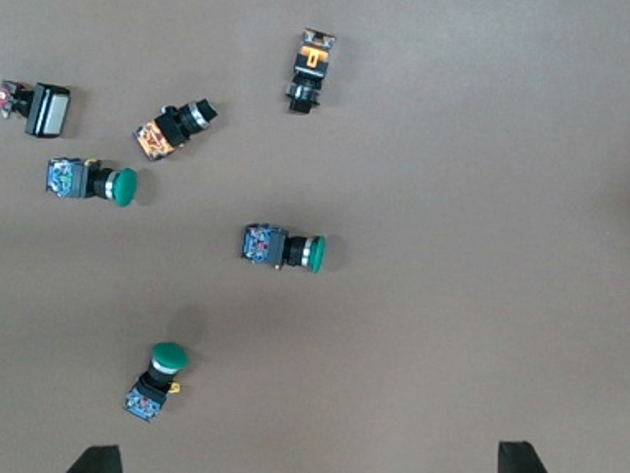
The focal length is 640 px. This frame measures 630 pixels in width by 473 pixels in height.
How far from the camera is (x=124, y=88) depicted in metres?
0.633

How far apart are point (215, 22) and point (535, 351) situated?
18.38 inches

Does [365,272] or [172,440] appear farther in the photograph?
[172,440]

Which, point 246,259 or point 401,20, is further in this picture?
point 246,259

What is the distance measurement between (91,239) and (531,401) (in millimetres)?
492

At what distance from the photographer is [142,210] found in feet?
2.156

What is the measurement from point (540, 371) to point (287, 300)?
278 mm

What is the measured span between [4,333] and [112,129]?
250 mm

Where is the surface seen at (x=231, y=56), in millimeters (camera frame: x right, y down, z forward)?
(-80, -175, 621)

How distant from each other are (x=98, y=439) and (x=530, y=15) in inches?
24.81

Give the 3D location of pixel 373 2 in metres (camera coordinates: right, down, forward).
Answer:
(0.056, -0.224, 0.603)

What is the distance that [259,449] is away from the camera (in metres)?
0.704

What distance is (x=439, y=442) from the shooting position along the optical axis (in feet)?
2.264

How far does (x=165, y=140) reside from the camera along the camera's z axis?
24.17 inches

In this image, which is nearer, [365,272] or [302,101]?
[302,101]

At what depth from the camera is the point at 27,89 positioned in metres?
0.630

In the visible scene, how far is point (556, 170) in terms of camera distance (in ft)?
2.048

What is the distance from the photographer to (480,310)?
65.8cm

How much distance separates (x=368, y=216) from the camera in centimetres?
64.5

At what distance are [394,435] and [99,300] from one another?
345 mm

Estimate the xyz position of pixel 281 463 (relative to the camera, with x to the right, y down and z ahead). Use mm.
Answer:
(-36, 249, 706)
